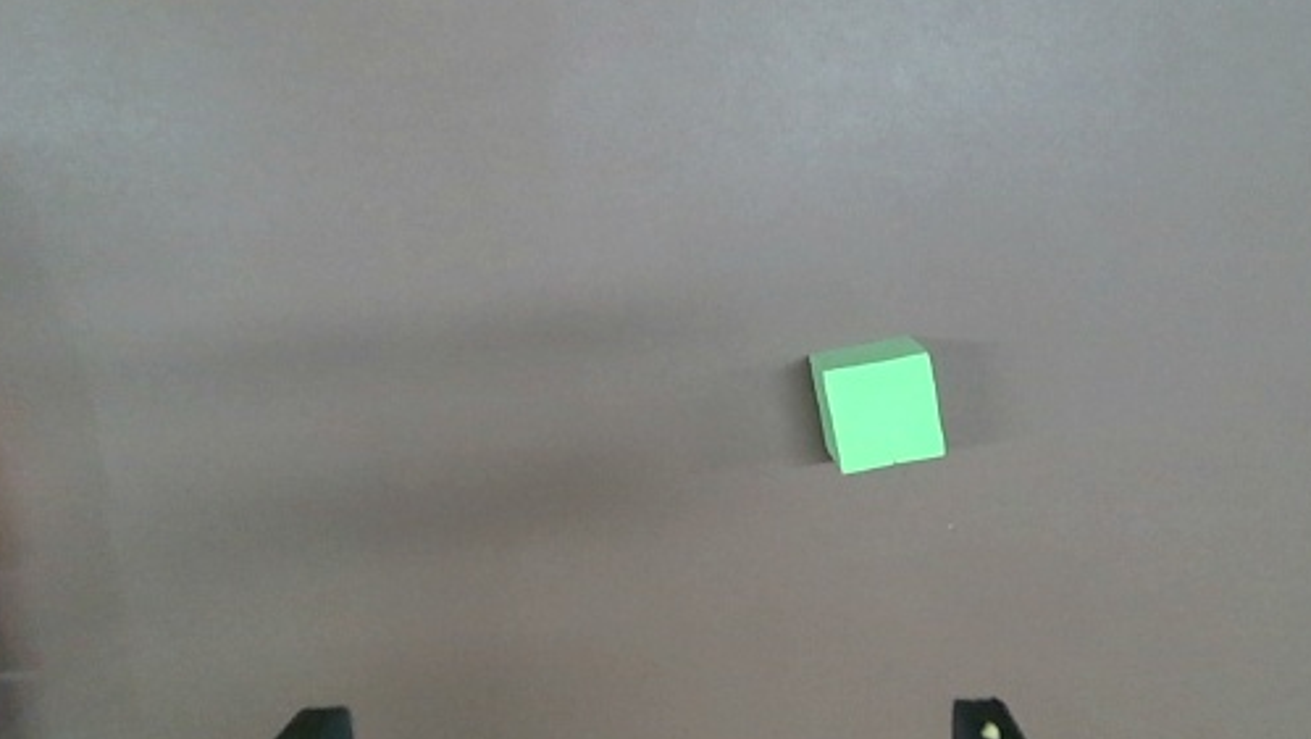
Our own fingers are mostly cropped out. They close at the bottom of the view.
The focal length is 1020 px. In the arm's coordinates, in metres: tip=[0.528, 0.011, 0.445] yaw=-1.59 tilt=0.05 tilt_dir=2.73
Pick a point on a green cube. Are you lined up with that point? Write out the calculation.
Green cube: at (876, 406)
Where the gripper would land: (714, 321)
Gap right in the picture ≈ 0.089 m
Gap up in the picture ≈ -0.039 m
Picture right, in the arm's axes = (cos(yaw), sin(yaw)) = (cos(-1.59), sin(-1.59)) = (-0.019, -1.000)
Picture up, in the arm's axes = (-sin(yaw), cos(yaw)) = (1.000, -0.019)
Move = gap right · picture right + gap up · picture up = 0.089 · (-0.019, -1.000) + (-0.039) · (1.000, -0.019) = (-0.041, -0.088) m
Target = tip + move = (0.528, 0.011) + (-0.041, -0.088) = (0.487, -0.077) m
Distance to move = √((-0.041)² + (-0.088)²) = 0.097 m
Lined up (within 0.02 m)? 0.097 ≥ 0.02, so no
